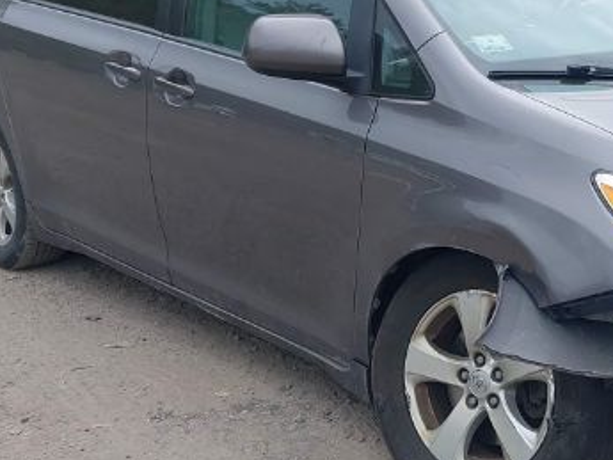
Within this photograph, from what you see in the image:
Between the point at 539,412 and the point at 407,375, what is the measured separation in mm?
432

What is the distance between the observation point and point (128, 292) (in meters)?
5.70

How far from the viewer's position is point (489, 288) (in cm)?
334

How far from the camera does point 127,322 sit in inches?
210

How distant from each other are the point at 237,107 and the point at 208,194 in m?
0.36

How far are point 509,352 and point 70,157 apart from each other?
2.61 meters

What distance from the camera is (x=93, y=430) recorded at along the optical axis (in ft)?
14.2

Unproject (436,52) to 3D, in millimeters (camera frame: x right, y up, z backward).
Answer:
(369, 508, -3559)

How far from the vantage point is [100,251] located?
5.17 m

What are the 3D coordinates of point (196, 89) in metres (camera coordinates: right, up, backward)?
(-0.37, 0.48, -4.34)

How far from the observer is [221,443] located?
164 inches

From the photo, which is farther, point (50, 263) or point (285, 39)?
point (50, 263)

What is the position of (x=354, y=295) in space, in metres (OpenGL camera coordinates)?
(0.14, -0.20, -3.77)

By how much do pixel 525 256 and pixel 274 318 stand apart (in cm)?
123

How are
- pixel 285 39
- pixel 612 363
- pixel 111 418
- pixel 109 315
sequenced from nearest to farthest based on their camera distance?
pixel 612 363
pixel 285 39
pixel 111 418
pixel 109 315

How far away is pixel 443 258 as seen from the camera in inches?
137

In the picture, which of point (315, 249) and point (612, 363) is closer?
point (612, 363)

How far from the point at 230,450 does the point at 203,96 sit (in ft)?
3.85

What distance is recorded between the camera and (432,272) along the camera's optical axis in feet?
11.5

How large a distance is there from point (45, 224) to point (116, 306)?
0.46m

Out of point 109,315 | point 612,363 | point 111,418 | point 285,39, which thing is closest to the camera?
point 612,363

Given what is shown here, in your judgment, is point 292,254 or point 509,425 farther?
point 292,254

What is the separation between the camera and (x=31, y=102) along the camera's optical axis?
5.41 metres
